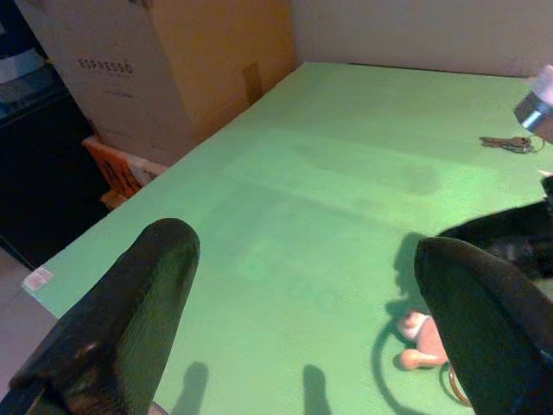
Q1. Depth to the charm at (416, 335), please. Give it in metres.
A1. Maybe 0.233 m.

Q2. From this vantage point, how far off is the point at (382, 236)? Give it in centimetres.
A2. That's 32.4 cm.

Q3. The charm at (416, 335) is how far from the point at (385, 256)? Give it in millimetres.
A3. About 84 mm.

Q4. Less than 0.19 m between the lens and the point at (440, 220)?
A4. no

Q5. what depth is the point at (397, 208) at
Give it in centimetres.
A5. The point at (397, 208) sits about 34.9 cm away.

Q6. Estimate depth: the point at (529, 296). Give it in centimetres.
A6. It's about 6.5 cm away.

